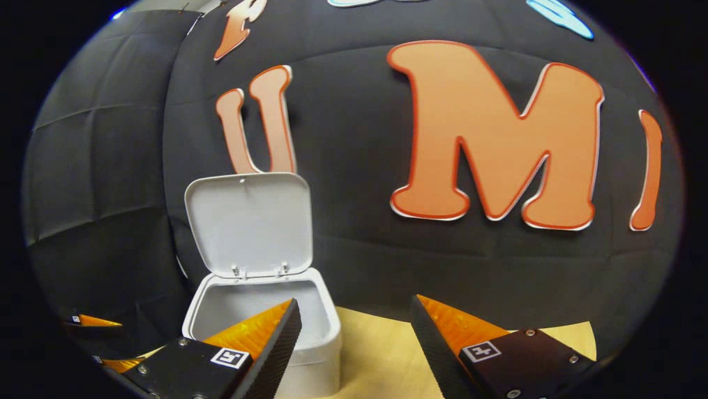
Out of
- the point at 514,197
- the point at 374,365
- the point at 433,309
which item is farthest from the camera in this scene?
the point at 374,365

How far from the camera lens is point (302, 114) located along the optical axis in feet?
1.136

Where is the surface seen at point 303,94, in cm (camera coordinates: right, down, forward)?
(-8.4, -20.1, 33.3)

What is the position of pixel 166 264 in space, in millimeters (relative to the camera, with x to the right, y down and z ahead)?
(-629, 243, 519)

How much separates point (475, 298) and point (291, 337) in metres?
0.389

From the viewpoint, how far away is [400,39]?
24.9cm

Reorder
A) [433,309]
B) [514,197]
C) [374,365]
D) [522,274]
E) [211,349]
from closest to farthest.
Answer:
[211,349] < [433,309] < [514,197] < [522,274] < [374,365]

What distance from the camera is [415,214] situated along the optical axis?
1.103 feet

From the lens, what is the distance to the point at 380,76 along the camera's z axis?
0.919ft

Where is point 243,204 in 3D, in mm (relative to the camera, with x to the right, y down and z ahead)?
(-151, 7, 281)

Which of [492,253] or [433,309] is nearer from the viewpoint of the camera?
[433,309]

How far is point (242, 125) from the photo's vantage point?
383 millimetres

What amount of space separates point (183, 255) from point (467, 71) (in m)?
0.794

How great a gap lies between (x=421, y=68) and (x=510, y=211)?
10.49 inches

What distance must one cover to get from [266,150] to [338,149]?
0.466ft

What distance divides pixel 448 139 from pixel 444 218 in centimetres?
13.3

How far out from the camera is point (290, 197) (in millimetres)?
305

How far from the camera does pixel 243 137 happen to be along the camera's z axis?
15.42 inches

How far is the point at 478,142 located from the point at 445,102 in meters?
0.075

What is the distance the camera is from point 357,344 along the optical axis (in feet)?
1.340

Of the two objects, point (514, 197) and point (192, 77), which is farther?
point (192, 77)

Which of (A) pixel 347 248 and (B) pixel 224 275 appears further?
(A) pixel 347 248

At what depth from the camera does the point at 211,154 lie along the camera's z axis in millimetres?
419
